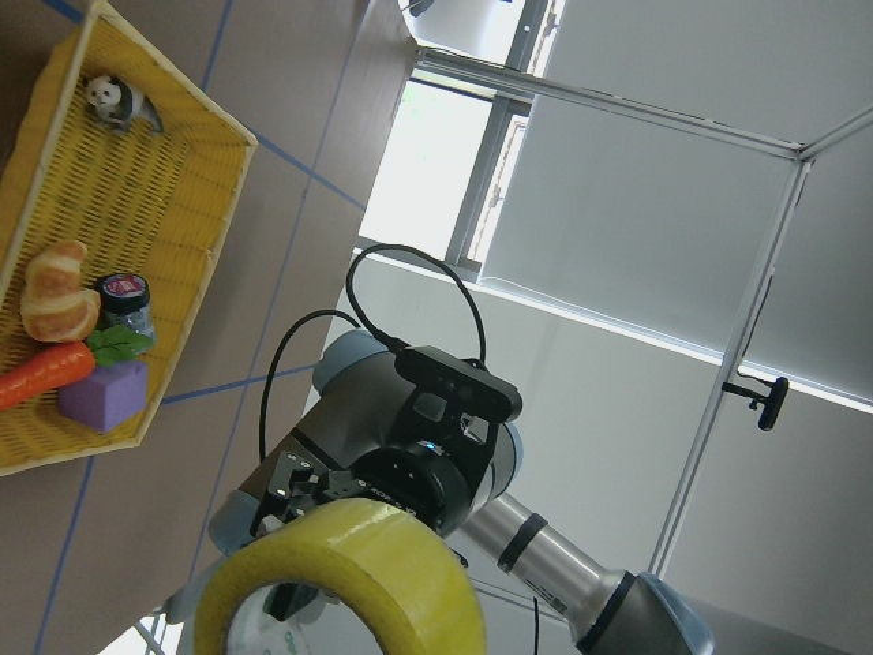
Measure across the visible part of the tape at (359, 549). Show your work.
True size ≈ 9.7 cm
Opposite edges: (213, 576), (465, 576)
Apparent size = 465 − 213 = 252 px
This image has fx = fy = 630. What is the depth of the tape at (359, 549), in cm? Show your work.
Depth = focal length × true size ÷ apparent size = 630 × 9.7 ÷ 252 = 24.2 cm
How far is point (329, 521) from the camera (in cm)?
24.2
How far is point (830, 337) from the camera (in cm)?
243.4
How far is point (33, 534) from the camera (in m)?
0.704
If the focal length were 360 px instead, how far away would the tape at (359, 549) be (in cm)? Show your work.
Depth = focal length × true size ÷ apparent size = 360 × 9.7 ÷ 252 = 13.9 cm
